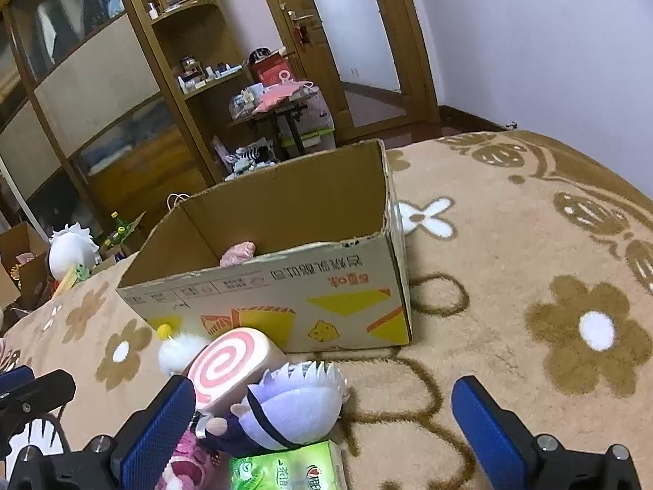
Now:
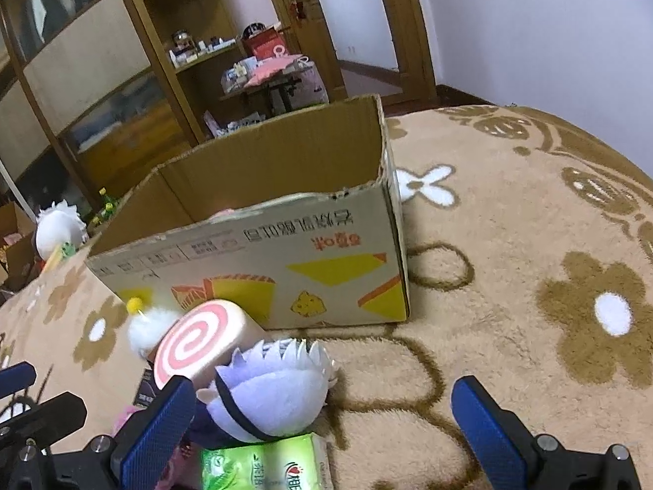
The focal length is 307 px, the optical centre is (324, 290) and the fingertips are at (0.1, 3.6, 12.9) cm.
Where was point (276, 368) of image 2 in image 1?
[299, 385]
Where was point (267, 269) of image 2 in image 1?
[289, 302]
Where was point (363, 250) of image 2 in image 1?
[370, 287]
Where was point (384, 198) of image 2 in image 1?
[387, 245]
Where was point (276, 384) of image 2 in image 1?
[299, 399]
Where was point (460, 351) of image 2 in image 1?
[455, 369]
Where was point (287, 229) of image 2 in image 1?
[307, 270]
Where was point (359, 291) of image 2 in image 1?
[367, 320]
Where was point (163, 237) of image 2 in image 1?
[198, 274]
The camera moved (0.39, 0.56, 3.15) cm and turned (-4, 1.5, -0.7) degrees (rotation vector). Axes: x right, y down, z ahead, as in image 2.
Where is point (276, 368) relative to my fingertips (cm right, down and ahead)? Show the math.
Same point in image 1: (299, 385)
Lens distortion: too large to triangulate
Depth ~ 14.4 cm
Right of the camera ~ -2.4 cm
Down from the camera ~ 3.8 cm
From the fingertips = (right, down, depth) - fingertips = (-2.4, 3.8, 14.4) - (0.1, 3.6, 12.9) = (-2.5, 0.2, 1.5) cm
Would the fingertips close on that exact spot? maybe
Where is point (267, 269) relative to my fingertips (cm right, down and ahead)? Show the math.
Same point in image 1: (289, 302)
Lens distortion: small
Corrected for the turn = (289, 302) rotated by (4, -1.5, 0.7) degrees = (281, 280)
Disparity in x = 281 - 267 = 14 px
Pixels from centre = 281 - 324 = -43 px
Depth = (focal length * move right - pixels from centre * move ahead) / disparity = (307 * 0.39 - (-43) * 3.15) / 14 = (119.73 - (-135.45)) / 14 = 255.18 / 14 = 18.2 cm
Right of the camera = (x - centre x) * depth / focal length = (267 - 324) * 18.2 / 307 = -3.4 cm
Down from the camera = (y - centre y) * depth / focal length = (269 - 290) * 18.2 / 307 = -1.2 cm
From the fingertips = (right, down, depth) - fingertips = (-3.4, -1.2, 18.2) - (0.1, 3.6, 12.9) = (-3.5, -4.8, 5.3) cm
Would the fingertips close on that exact spot? no
